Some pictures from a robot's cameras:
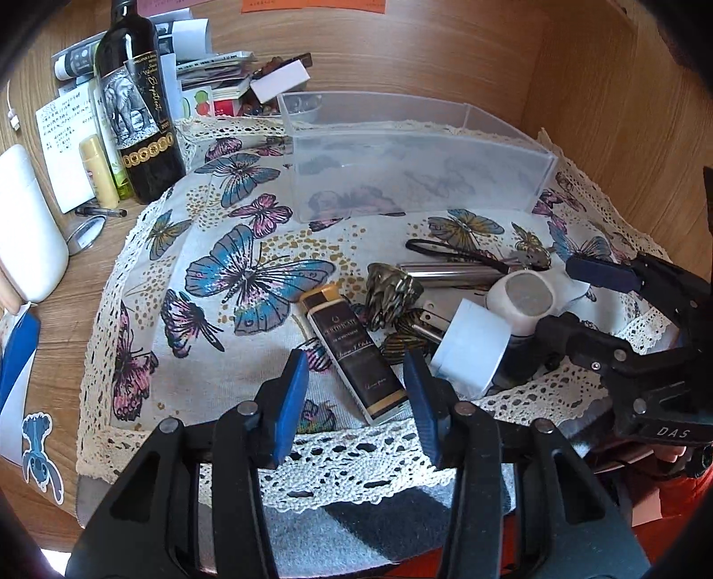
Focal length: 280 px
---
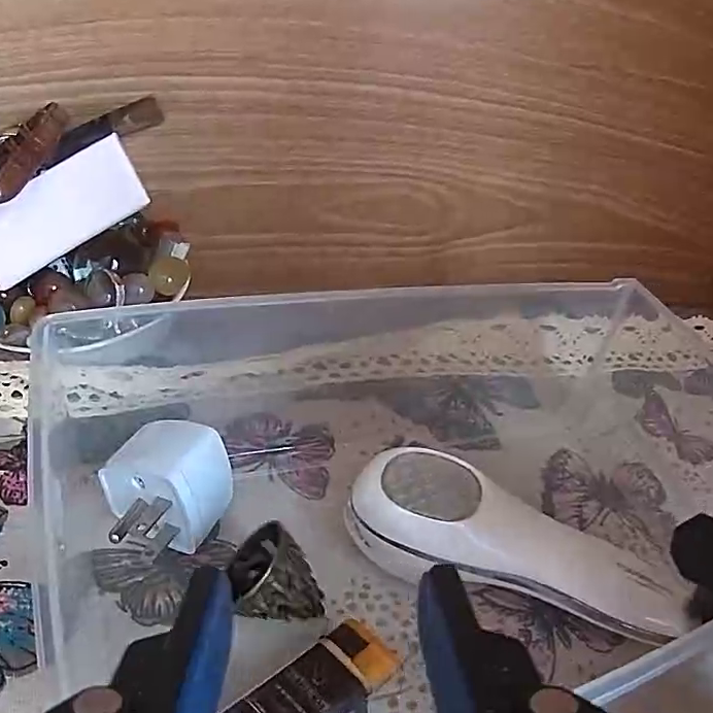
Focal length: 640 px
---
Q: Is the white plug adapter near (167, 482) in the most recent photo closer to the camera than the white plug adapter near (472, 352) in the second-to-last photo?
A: No
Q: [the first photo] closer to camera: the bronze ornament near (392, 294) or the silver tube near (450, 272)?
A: bronze ornament
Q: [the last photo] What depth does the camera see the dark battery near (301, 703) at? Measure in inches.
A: 6.7
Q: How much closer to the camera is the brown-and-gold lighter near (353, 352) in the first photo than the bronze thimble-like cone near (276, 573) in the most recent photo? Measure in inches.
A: 2.4
